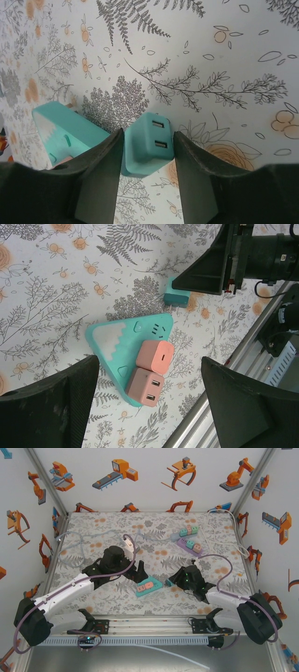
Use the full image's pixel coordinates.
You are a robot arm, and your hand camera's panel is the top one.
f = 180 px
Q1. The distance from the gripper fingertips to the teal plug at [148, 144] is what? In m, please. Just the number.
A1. 0.020

